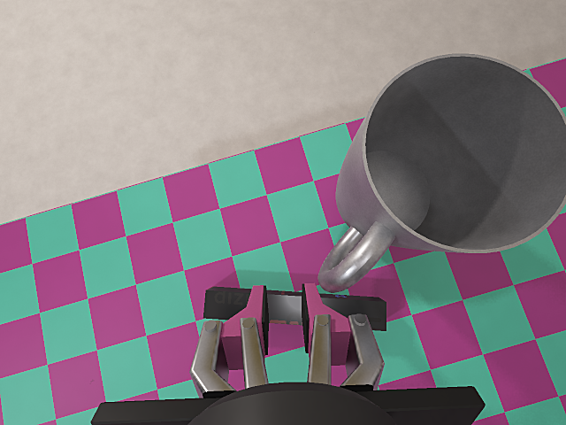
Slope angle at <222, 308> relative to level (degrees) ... 0
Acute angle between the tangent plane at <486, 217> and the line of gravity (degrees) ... 2
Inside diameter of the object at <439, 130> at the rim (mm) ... 70
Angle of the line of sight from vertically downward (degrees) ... 8
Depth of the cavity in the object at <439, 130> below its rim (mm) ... 81
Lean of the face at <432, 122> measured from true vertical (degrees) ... 3
